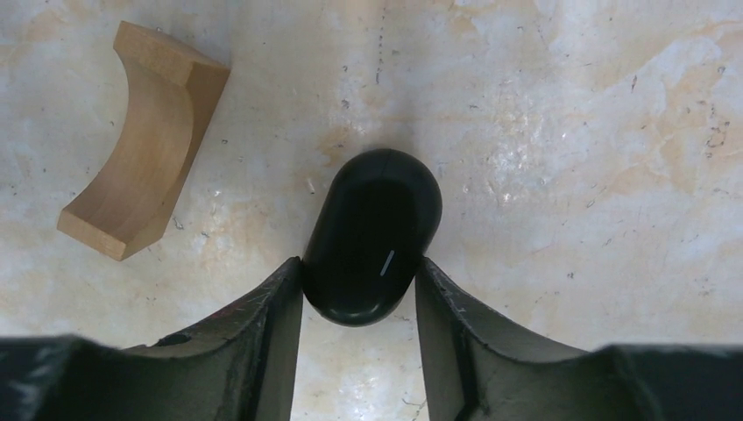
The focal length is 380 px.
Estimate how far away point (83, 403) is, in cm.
3.5
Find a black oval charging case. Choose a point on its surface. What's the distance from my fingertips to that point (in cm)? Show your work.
Where the fingertips would meet: pixel (361, 265), depth ≈ 14.9 cm
Black oval charging case: pixel (380, 214), depth ≈ 12.6 cm
Ahead = object depth − fingertip depth = 12.6 − 14.9 = -2.3 cm
Right of the fingertips ≈ 0.7 cm
Down from the fingertips ≈ -2.0 cm
Straight-line distance = √(ahead² + right² + down²) = √((-2.3)² + 0.7² + (-2.0)²) = 3.1 cm
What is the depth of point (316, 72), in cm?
13.3
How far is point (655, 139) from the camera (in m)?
0.132
